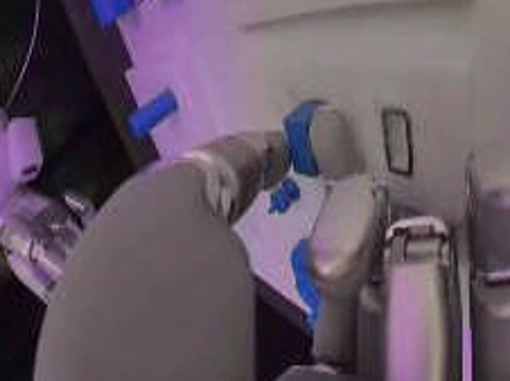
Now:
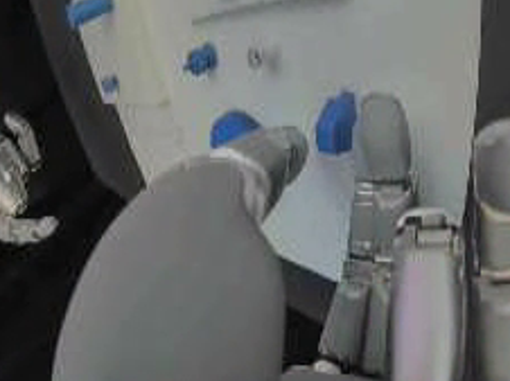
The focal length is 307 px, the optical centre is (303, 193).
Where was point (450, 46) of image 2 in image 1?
out of view
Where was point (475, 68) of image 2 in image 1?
out of view
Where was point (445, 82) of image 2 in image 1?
out of view
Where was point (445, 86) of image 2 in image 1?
out of view
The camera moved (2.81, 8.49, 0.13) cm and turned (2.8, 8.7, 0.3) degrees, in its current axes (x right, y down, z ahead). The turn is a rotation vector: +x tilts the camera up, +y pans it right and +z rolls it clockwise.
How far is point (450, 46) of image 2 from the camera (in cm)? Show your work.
In image 1: out of view, so can't triangulate
Estimated depth ≈ 11.3 cm
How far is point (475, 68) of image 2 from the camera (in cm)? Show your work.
In image 1: out of view, so can't triangulate
Estimated depth ≈ 11.1 cm
